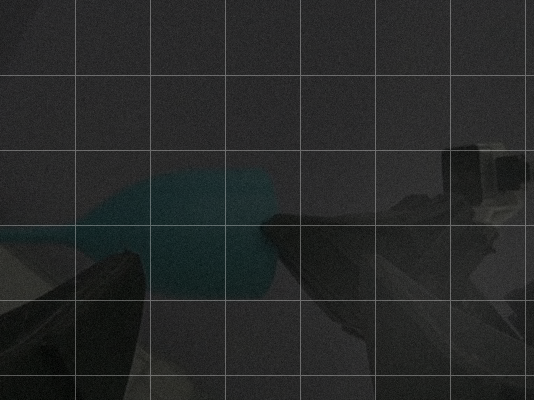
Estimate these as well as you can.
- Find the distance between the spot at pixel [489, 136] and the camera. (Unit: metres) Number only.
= 0.737
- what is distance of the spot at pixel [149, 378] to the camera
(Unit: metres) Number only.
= 0.487
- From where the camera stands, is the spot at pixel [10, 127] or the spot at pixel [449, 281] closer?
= spot at pixel [449, 281]
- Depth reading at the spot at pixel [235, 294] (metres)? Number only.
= 0.319
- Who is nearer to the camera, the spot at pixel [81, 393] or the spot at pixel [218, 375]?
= spot at pixel [81, 393]
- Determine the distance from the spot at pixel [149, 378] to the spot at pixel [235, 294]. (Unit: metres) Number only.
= 0.215
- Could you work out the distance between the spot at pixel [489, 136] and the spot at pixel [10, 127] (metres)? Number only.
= 0.724
